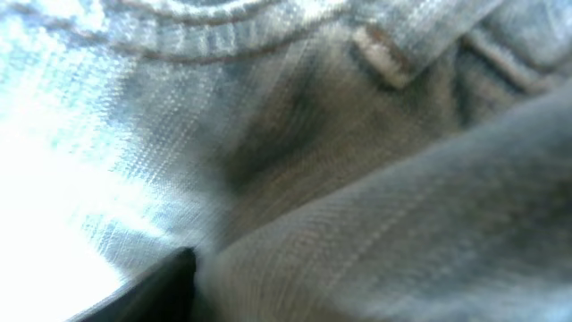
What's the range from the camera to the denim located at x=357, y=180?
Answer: The camera is 104mm from the denim located at x=357, y=180.
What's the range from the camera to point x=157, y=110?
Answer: The camera is 104mm from point x=157, y=110.
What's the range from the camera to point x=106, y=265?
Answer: The camera is 115mm from point x=106, y=265.
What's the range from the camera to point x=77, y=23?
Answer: The camera is 96mm from point x=77, y=23.
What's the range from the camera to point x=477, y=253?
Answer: The camera is 91mm from point x=477, y=253.
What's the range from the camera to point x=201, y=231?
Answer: The camera is 107mm from point x=201, y=231.
